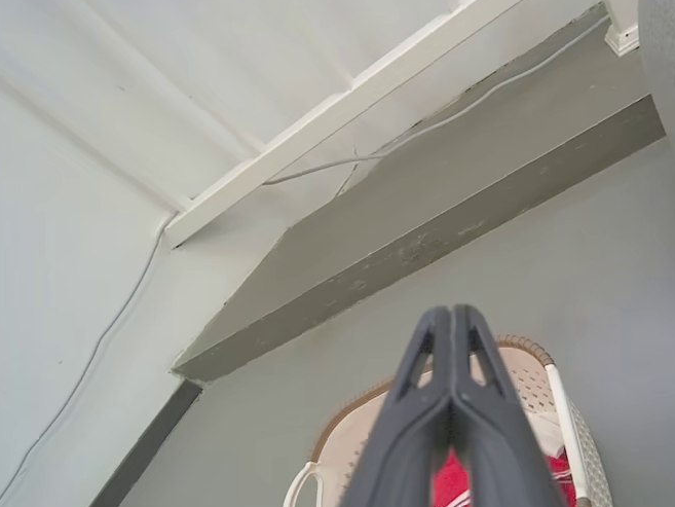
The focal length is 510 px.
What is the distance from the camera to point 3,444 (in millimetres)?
951

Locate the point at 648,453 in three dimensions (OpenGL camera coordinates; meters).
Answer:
(0.283, -0.183, -0.407)

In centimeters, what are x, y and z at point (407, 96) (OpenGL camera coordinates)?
(14.5, 31.7, -102.4)

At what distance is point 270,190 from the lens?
1.10 meters

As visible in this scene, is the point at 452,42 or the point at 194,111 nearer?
the point at 452,42

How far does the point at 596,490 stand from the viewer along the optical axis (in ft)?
1.10

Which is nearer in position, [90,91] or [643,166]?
[643,166]

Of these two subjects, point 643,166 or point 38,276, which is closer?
point 643,166

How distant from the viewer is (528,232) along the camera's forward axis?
698mm

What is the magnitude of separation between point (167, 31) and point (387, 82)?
0.45 metres

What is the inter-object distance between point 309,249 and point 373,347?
279 millimetres

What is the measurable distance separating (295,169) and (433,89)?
317mm

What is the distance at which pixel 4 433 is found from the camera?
3.114ft

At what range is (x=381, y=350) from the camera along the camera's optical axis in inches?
30.32

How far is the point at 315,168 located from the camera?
0.97 meters

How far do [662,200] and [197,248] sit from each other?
0.83 m

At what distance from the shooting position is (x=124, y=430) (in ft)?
3.42

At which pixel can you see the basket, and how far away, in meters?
(587, 487), 0.304 meters
